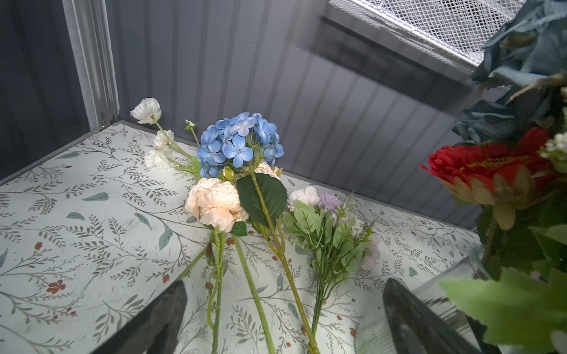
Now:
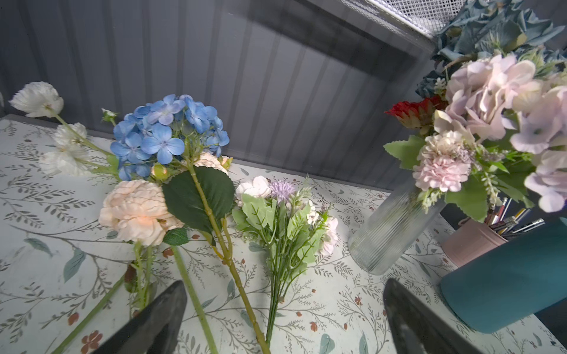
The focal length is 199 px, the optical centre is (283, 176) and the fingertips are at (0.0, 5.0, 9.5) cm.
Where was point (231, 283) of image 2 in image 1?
[280, 277]
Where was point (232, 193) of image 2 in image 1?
[285, 199]
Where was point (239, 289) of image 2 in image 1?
[290, 282]
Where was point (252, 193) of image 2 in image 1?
[304, 200]
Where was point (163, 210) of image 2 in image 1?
[237, 204]
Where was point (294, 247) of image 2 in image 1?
[338, 255]
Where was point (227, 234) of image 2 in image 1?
[280, 233]
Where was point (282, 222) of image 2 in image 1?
[328, 230]
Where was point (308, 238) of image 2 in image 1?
[352, 248]
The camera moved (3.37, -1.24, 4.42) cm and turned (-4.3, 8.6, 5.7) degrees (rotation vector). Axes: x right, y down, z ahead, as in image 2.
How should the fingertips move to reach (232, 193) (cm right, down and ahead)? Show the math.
Match in image 1: (285, 199)
Lens distortion: small
Corrected for the turn = (285, 199) rotated by (4.3, -8.6, -5.7) degrees = (257, 185)
Parallax in x = 257 - 232 = 25 px
Pixels from centre = 257 - 283 = -26 px
Depth = (focal length * move right - pixels from centre * move ahead) / parallax = (199 * 3.37 - (-26) * 4.42) / 25 = (670.63 - (-114.92)) / 25 = 785.55 / 25 = 31.4 cm
Right of the camera: about -8.1 cm
Down from the camera: about 2.5 cm
From the fingertips = (right, down, depth) - fingertips = (-8.1, 2.5, 31.4) - (0.0, 5.0, 9.5) = (-8.1, -2.5, 21.9) cm
Is that point where the fingertips would close? no
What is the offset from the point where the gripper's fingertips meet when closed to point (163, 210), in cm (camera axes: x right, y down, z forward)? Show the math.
Match in image 1: (237, 204)
Lens distortion: small
Corrected for the turn = (237, 204) rotated by (4.3, -8.6, -5.7) degrees = (207, 196)
Parallax in x = 207 - 163 = 44 px
Pixels from centre = 207 - 283 = -76 px
Depth = (focal length * move right - pixels from centre * move ahead) / parallax = (199 * 3.37 - (-76) * 4.42) / 44 = (670.63 - (-335.92)) / 44 = 1006.55 / 44 = 22.9 cm
Right of the camera: about -13.8 cm
Down from the camera: about 3.7 cm
From the fingertips = (right, down, depth) - fingertips = (-13.8, 3.7, 22.9) - (0.0, 5.0, 9.5) = (-13.8, -1.3, 13.4) cm
Is that point where the fingertips would close? no
